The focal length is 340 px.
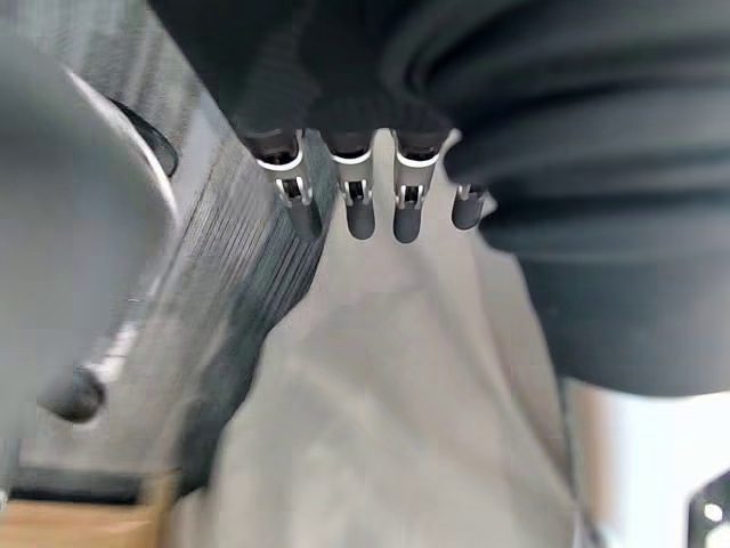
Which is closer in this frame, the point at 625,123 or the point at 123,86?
the point at 625,123

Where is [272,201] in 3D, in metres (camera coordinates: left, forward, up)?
(0.164, 0.553, 0.132)

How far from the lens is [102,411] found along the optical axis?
0.58m

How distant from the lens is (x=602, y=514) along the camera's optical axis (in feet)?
0.29

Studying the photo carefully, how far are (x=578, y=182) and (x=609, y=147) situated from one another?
0.01 m

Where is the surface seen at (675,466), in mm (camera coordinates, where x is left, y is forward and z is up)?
(-67, 76, -40)

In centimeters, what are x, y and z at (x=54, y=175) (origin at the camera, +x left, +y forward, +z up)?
(15.6, 16.8, 5.3)

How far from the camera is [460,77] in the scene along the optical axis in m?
0.06

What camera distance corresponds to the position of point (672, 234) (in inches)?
2.02

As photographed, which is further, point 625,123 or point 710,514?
point 710,514

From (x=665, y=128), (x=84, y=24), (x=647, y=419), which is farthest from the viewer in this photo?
(x=84, y=24)

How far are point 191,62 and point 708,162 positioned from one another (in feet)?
0.30

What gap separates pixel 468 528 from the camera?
137 mm

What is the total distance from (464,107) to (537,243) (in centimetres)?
2.7

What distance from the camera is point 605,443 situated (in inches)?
3.09

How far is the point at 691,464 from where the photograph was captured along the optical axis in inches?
2.94

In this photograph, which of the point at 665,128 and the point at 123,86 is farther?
the point at 123,86

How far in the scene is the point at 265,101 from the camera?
3.07 inches

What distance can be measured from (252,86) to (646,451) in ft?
0.38

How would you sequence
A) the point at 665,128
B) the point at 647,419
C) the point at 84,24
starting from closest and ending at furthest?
the point at 665,128, the point at 647,419, the point at 84,24

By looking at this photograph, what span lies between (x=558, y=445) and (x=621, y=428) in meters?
0.07

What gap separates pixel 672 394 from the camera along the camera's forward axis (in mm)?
62
